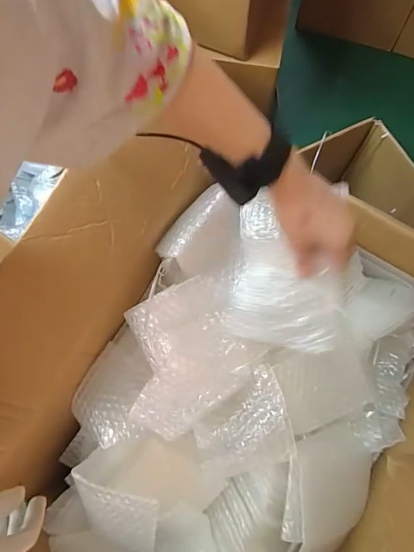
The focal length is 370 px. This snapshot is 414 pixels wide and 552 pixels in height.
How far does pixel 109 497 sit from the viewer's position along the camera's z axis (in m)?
0.423

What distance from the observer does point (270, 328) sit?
16.42 inches

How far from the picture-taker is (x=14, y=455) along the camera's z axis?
0.445 m

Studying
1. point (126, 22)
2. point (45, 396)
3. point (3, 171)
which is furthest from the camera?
point (45, 396)

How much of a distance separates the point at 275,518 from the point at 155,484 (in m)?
0.156

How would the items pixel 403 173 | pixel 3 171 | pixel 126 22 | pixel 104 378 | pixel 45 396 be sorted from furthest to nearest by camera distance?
1. pixel 403 173
2. pixel 104 378
3. pixel 45 396
4. pixel 3 171
5. pixel 126 22

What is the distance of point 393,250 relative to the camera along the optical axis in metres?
0.479

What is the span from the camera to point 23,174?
82.3cm

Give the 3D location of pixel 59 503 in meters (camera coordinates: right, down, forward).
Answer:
(-0.203, 0.313, 0.506)

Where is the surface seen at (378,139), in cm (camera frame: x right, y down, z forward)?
(40.4, -32.1, 86.3)

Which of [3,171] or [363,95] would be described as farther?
[363,95]

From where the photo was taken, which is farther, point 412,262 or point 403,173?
point 403,173

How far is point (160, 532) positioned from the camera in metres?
0.486

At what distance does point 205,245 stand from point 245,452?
10.20 inches

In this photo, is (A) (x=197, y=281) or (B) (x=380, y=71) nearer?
(A) (x=197, y=281)

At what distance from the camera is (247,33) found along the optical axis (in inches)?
36.05

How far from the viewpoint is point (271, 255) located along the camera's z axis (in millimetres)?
447

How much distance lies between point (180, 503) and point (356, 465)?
0.921 feet

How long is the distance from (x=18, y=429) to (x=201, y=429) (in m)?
0.220

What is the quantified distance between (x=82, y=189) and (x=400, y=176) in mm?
748

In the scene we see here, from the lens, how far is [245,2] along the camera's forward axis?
2.764 ft

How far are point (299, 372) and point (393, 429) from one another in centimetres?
18.7

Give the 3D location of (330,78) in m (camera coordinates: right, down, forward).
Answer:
(0.457, -0.733, 1.359)
